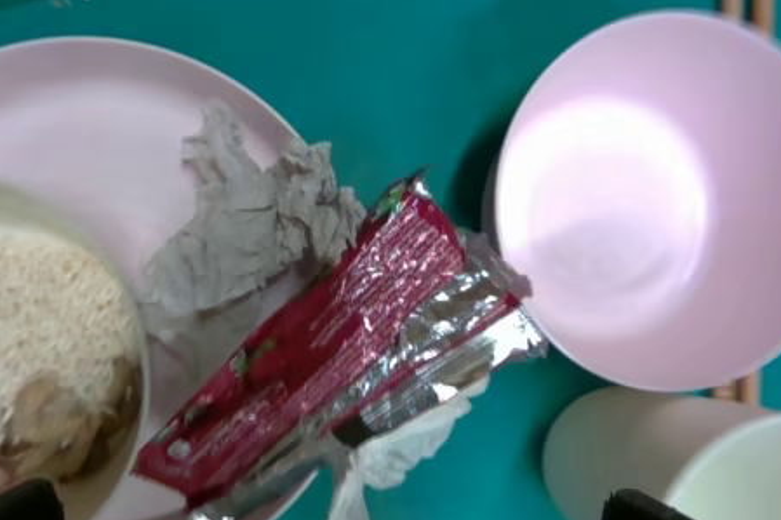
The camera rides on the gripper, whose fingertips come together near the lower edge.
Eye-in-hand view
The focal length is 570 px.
planar TCP move to the wide white round plate at (63, 115)	Left by 9.3 centimetres, then up by 4.7 centimetres.
the wide white round plate at (63, 115) along-axis offset from the fingertips	13.5 centimetres.
